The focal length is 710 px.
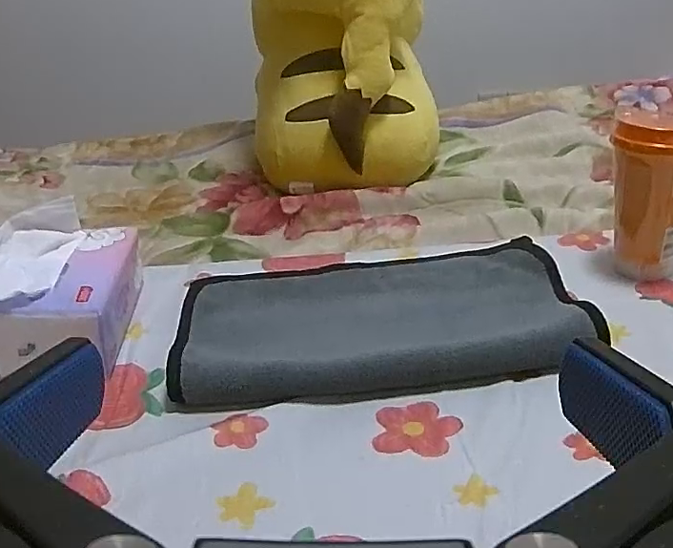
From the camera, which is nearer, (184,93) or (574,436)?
(574,436)

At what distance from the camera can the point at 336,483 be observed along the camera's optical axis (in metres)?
0.395

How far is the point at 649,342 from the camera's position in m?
0.503

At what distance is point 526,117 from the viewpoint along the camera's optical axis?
109.2cm

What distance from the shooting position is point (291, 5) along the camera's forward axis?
80.8cm

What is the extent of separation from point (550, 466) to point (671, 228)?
0.283 meters

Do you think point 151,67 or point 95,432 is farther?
point 151,67

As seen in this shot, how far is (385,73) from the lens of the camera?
0.815m

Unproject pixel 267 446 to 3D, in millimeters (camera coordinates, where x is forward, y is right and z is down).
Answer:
(428, -42, 107)

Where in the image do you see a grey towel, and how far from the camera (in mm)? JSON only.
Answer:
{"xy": [377, 321], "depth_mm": 536}

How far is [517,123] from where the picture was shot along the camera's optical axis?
107.4 centimetres

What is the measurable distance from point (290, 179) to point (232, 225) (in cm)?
11.6

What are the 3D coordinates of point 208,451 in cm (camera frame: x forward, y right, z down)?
(42.4, -7.8, 11.0)

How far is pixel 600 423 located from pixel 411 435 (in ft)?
1.041

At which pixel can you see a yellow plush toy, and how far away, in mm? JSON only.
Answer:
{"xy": [344, 53], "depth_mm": 808}

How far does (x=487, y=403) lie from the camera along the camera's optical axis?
456 millimetres

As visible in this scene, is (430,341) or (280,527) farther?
(430,341)

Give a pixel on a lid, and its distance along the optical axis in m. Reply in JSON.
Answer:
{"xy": [658, 132], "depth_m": 0.536}

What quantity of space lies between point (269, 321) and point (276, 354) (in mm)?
69

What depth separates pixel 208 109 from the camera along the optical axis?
187.6 centimetres

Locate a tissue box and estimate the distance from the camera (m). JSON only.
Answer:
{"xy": [63, 297], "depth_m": 0.486}
